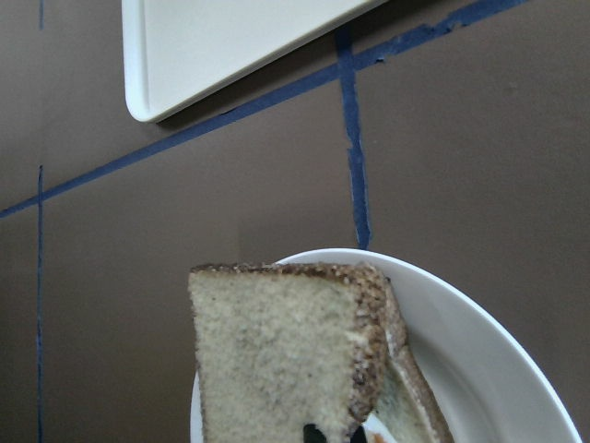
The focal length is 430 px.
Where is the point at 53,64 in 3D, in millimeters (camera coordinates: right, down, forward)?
(-277, -178, 486)

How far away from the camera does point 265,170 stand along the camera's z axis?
27.8 centimetres

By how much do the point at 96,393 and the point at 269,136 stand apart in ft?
0.949

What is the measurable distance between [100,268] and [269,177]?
217mm

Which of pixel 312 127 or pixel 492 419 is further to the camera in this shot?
pixel 312 127

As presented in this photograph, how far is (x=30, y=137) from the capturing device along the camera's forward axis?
0.511 metres

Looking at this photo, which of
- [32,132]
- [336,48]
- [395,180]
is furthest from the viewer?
[32,132]

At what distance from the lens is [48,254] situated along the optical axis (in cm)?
46.4

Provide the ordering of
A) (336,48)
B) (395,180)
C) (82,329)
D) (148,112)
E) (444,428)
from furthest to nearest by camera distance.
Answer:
(82,329)
(148,112)
(336,48)
(395,180)
(444,428)

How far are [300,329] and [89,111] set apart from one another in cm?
37.9

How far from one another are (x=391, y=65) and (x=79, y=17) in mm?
384

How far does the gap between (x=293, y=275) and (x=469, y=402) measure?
9.6cm

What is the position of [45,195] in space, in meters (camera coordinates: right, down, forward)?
(-0.280, -0.028, 0.476)

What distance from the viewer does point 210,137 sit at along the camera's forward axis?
31.3cm

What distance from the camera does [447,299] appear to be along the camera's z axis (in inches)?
6.76

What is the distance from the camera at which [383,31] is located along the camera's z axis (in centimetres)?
23.2

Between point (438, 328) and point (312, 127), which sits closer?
point (438, 328)

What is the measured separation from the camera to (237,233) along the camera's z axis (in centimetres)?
29.0

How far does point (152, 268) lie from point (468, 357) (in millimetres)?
256

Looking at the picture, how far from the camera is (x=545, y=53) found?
18.4 centimetres

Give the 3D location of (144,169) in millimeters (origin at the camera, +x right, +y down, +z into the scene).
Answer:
(-129, -43, 362)

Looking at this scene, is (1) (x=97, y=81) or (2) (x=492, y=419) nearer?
(2) (x=492, y=419)

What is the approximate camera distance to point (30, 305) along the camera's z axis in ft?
1.581
